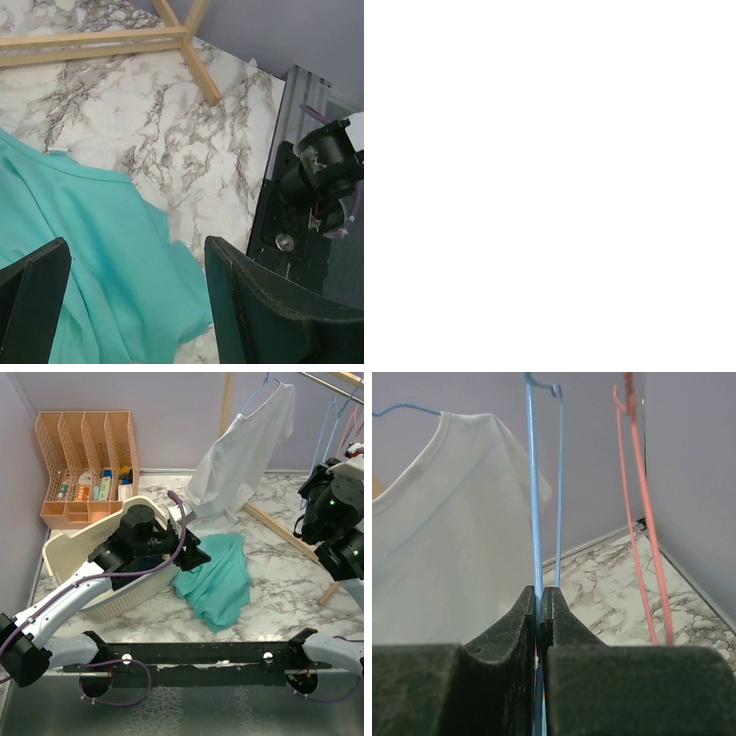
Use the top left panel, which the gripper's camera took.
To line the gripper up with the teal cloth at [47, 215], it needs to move 10.8 centimetres to the left.
